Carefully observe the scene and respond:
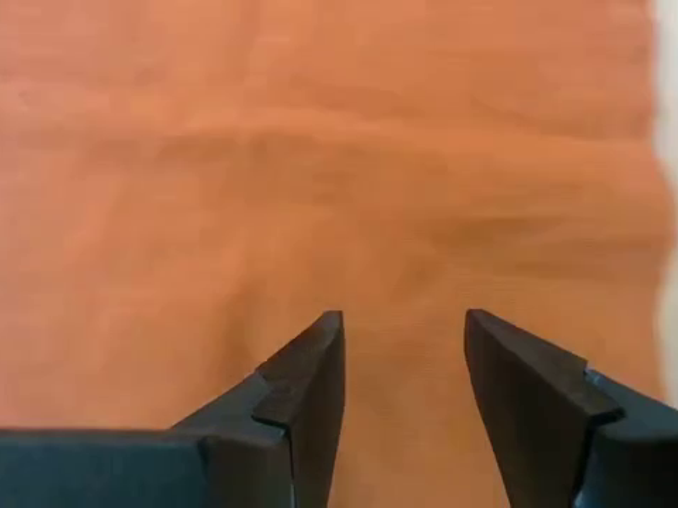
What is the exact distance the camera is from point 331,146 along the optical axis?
136mm

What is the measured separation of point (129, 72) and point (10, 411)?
10.1 cm

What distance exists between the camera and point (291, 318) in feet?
0.423

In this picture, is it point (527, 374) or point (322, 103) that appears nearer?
point (527, 374)

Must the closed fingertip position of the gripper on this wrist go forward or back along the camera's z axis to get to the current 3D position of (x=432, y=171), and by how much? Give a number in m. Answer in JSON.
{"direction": "forward", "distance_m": 0.025}

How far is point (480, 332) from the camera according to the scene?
9.3 cm

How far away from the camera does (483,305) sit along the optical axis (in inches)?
5.06

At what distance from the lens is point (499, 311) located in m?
0.128

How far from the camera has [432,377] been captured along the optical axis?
0.126 m

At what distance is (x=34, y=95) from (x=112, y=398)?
0.092m

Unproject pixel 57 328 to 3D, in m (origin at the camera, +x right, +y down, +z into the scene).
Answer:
(-0.078, 0.021, 0.129)

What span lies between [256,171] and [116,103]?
0.047 meters

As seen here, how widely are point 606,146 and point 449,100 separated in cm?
5.0

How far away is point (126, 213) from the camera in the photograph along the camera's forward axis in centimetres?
13.4

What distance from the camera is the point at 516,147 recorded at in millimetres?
135

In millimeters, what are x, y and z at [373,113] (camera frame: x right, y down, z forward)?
(11, -42, 137)

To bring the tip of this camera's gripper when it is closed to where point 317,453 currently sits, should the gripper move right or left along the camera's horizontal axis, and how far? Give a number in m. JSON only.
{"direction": "left", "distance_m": 0.019}

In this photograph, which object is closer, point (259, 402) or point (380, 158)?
point (259, 402)

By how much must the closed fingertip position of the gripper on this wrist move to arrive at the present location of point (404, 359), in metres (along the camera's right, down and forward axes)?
(0.003, 0.009, 0.018)

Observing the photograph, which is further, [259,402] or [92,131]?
[92,131]

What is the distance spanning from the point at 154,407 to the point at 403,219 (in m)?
0.086

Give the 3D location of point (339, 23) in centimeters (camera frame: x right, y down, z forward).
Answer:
(0.0, -7.1, 14.1)

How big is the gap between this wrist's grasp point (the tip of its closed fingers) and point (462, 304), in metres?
0.029

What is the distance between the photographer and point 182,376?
0.417 feet

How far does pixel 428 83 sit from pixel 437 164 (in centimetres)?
2.6
